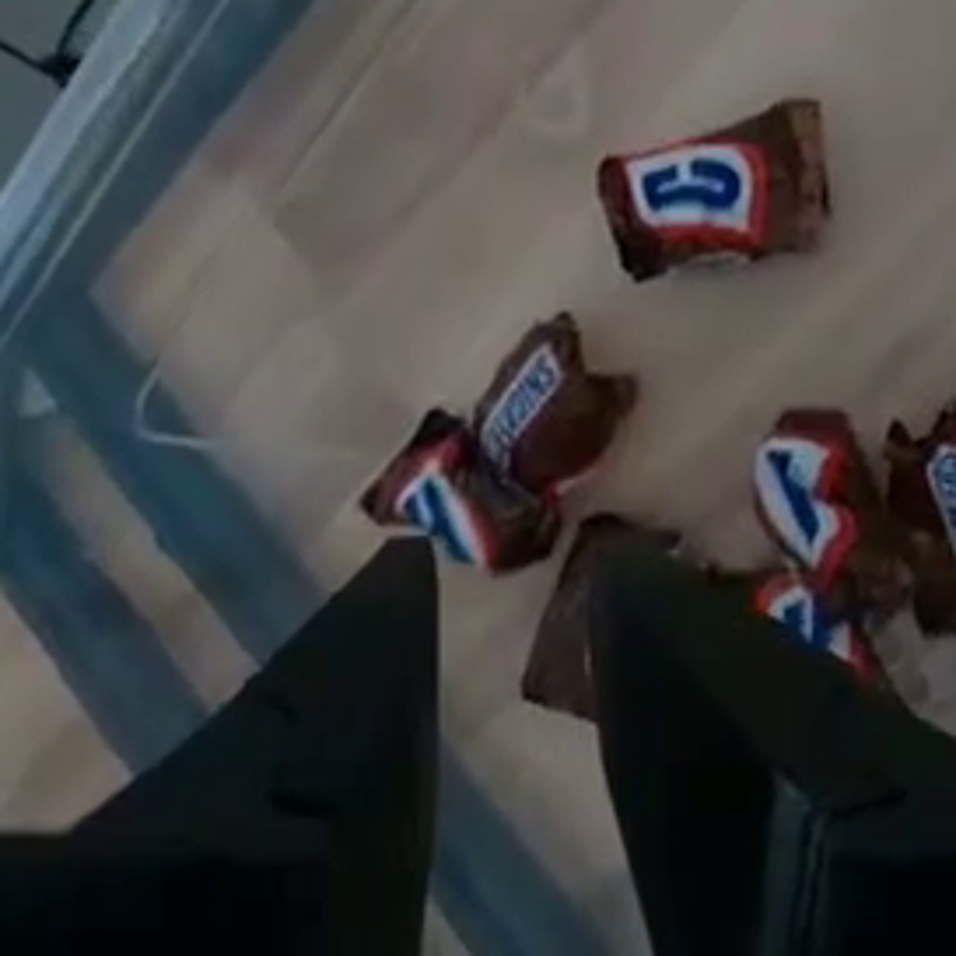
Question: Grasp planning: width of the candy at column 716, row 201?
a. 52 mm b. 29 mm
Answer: b. 29 mm

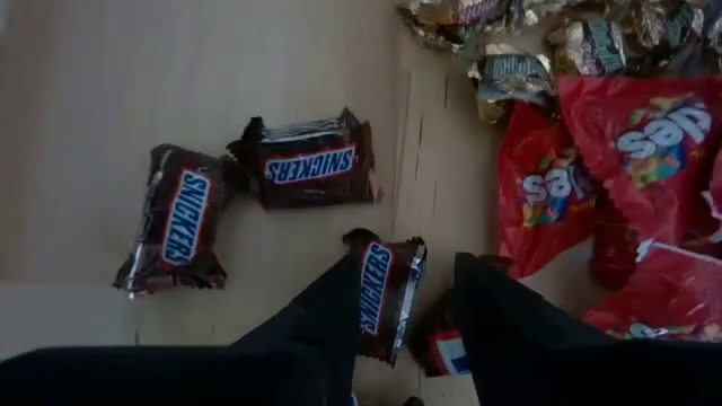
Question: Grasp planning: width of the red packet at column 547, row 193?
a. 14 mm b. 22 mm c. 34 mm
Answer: c. 34 mm

